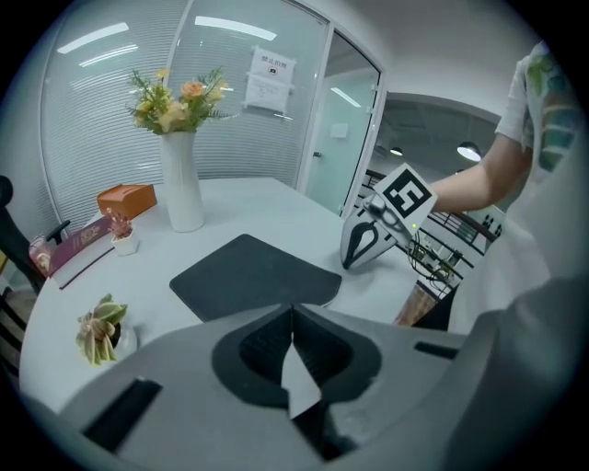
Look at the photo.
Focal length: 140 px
In the comparison between the surface at (x=356, y=113) and the surface at (x=259, y=189), the closer to the camera is the surface at (x=259, y=189).
distance from the surface at (x=259, y=189) to the surface at (x=281, y=238) is roughly 45 cm
Comparing the surface at (x=236, y=169) and the surface at (x=329, y=284), the more distant object is the surface at (x=236, y=169).
Comparing the surface at (x=329, y=201) with the surface at (x=281, y=238), the object at greater depth is the surface at (x=329, y=201).
